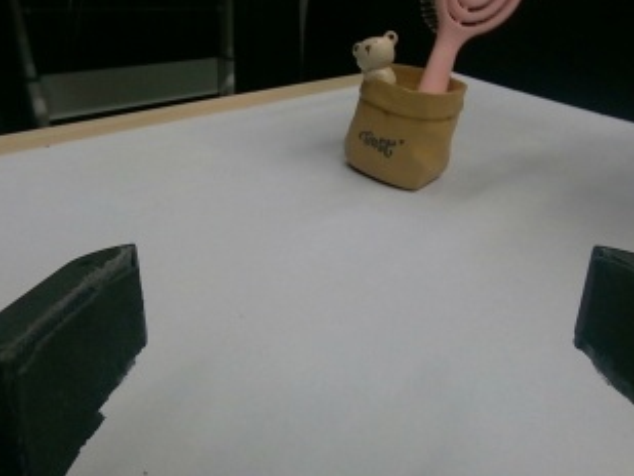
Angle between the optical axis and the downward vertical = 57 degrees
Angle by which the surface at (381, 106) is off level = 89 degrees
